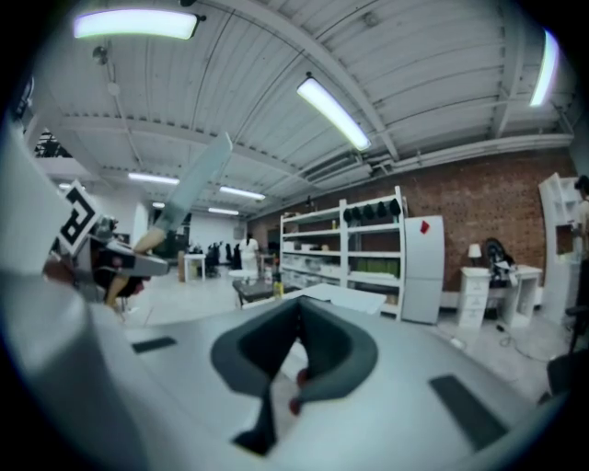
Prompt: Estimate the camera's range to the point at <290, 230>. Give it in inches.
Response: It's roughly 174.8 in from the lens.

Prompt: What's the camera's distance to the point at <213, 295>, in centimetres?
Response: About 278.1 cm from the camera.

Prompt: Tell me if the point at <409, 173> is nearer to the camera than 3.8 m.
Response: Yes

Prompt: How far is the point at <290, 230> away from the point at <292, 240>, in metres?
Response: 0.343 m or so.

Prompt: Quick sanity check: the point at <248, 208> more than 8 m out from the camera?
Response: No

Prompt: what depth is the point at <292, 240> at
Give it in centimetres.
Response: The point at <292, 240> sits about 433.3 cm away.

